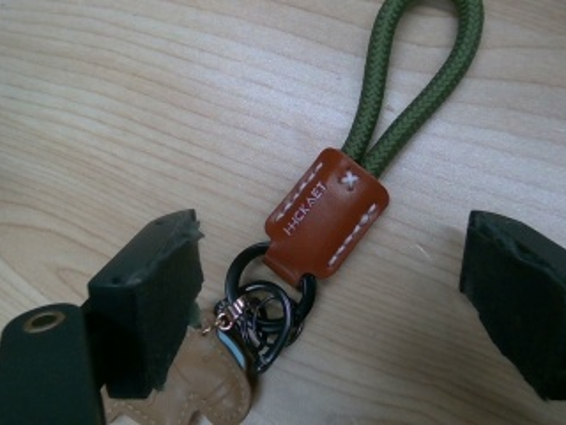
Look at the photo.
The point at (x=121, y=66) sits 14.7 centimetres from the camera.
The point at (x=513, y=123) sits 10.8 centimetres from the camera.
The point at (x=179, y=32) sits 14.1 centimetres from the camera.
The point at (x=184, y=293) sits 8.5 centimetres from the camera.
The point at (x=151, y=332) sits 7.0 centimetres from the camera.
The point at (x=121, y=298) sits 6.5 centimetres from the camera.
